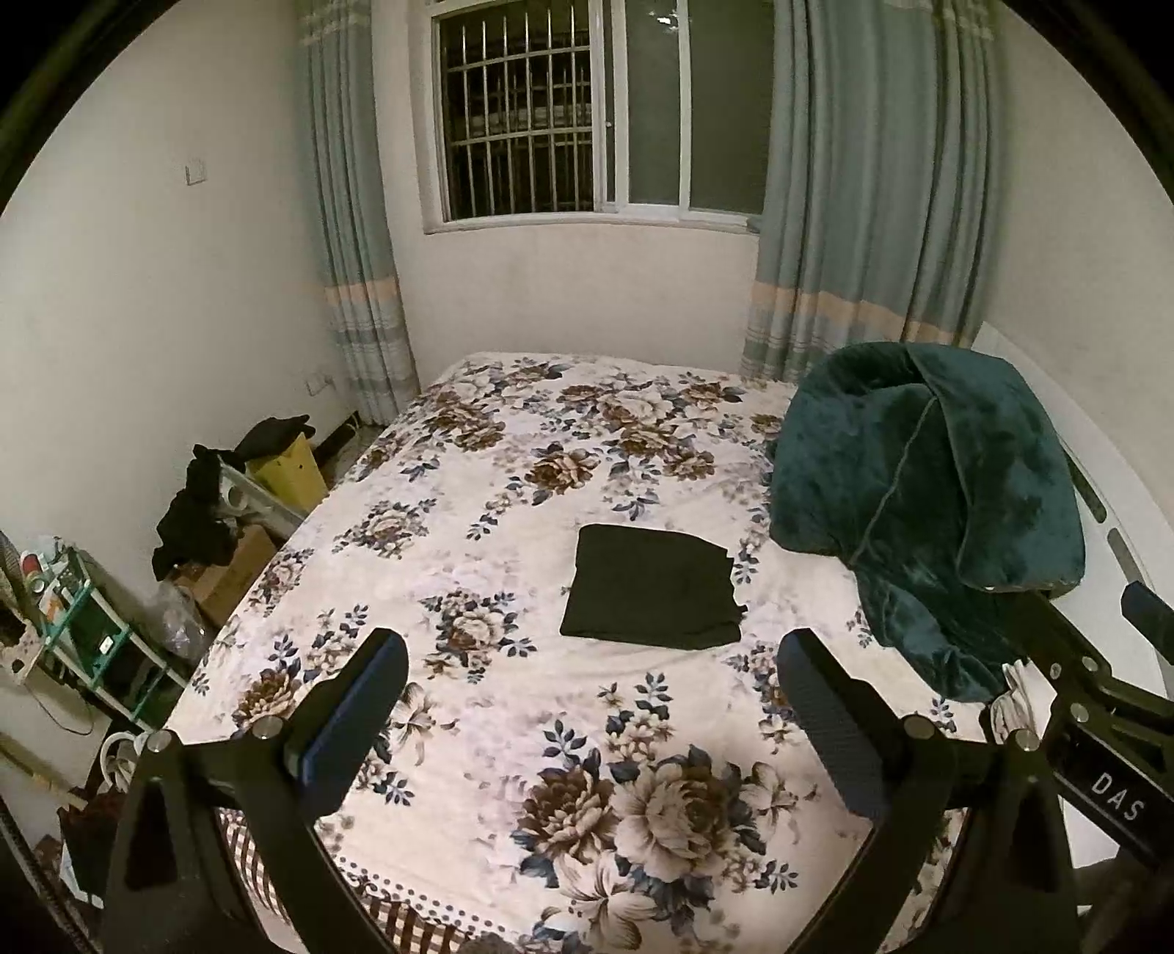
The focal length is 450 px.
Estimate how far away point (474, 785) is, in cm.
57.2
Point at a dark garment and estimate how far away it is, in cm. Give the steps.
Location: (652, 587)
Edges: (574, 578), (733, 598)
Size in pixels = √((733 − 574)² + (598 − 578)²) = 160 px
Actual size ≈ 32.1 cm
Distance from the camera = focal length × actual size ÷ size in pixels = 450 × 32.1 ÷ 160 = 90.3 cm
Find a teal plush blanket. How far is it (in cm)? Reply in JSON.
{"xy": [932, 500], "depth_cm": 78.8}
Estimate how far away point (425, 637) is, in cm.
77.4
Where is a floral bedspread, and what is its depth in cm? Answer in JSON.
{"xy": [513, 456], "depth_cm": 118.5}
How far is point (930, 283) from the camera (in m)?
1.15
